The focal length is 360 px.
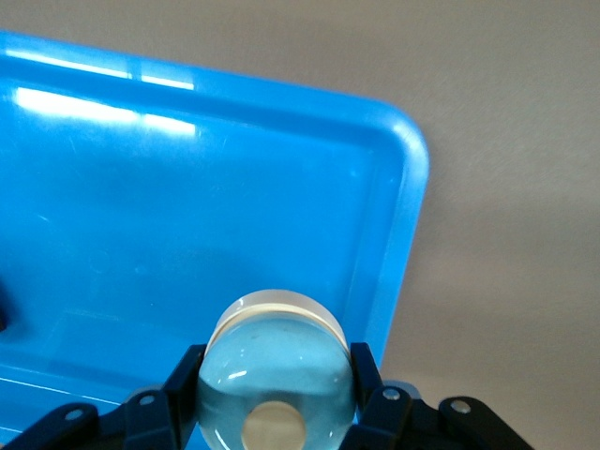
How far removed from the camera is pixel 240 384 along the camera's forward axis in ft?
0.380

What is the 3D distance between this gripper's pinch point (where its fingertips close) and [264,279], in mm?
82

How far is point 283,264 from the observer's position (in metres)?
0.238

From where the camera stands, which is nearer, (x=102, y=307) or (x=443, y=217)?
(x=443, y=217)

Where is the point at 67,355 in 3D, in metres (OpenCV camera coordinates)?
(-0.173, 0.095, 0.264)

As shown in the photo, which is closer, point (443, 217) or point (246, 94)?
point (246, 94)

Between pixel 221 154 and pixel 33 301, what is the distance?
0.176 metres

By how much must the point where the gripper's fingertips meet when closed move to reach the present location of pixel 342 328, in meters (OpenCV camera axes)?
(0.038, 0.008, 0.077)

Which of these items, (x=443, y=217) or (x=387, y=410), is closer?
(x=387, y=410)

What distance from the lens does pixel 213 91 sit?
195 millimetres

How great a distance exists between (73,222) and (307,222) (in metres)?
0.159

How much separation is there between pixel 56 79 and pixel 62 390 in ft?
0.718

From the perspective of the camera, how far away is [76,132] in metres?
0.233

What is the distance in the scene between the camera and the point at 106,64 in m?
0.195

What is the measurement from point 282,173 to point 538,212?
6.34 inches

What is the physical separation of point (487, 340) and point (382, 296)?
0.304 ft

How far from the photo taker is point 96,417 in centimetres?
10.5

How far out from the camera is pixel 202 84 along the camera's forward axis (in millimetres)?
194

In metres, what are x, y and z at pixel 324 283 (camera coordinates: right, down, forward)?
(0.015, 0.037, 0.238)

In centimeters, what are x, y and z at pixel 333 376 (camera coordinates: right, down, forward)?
(1.0, 5.0, 12.1)

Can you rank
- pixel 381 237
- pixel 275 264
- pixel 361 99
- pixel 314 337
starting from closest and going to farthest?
pixel 314 337 → pixel 361 99 → pixel 381 237 → pixel 275 264

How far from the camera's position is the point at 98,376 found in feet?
0.872

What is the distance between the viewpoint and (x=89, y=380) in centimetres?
26.7

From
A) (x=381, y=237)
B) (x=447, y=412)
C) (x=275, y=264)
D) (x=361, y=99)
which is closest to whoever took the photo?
(x=447, y=412)

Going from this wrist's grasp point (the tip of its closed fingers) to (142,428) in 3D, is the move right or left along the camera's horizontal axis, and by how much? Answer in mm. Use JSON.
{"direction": "left", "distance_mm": 32}

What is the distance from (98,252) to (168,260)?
4.9 cm

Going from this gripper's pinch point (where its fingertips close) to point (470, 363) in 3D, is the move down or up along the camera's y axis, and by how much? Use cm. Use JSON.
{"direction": "down", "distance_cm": 3.3}
